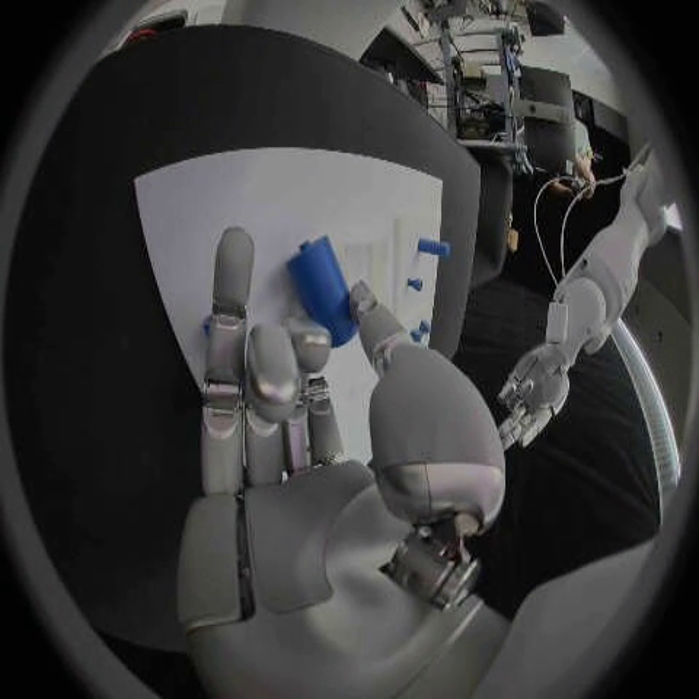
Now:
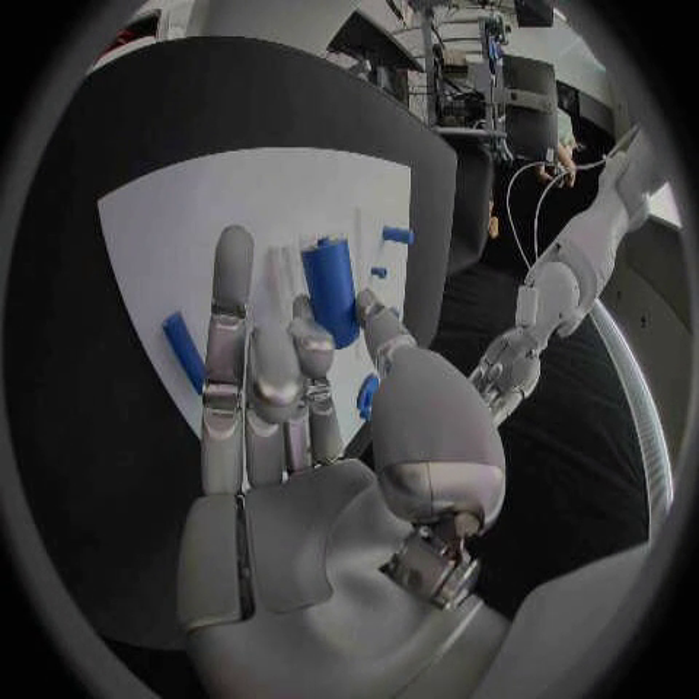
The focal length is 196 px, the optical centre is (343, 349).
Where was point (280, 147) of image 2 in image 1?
[325, 150]
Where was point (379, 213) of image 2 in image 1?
[413, 224]
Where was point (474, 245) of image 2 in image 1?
[494, 259]
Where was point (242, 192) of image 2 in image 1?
[288, 191]
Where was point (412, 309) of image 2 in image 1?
[439, 322]
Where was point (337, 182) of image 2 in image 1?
[377, 190]
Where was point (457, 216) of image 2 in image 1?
[479, 229]
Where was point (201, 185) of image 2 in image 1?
[247, 178]
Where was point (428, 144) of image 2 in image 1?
[456, 157]
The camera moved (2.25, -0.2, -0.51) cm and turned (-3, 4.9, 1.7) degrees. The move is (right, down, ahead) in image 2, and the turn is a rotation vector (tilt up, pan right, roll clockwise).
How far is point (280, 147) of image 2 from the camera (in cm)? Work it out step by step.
Same point in image 1: (325, 150)
Lens distortion: too large to triangulate
Depth by eye ≈ 12.2 cm
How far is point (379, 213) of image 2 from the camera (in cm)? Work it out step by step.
Same point in image 1: (413, 224)
Lens distortion: too large to triangulate
Depth by eye ≈ 24.0 cm
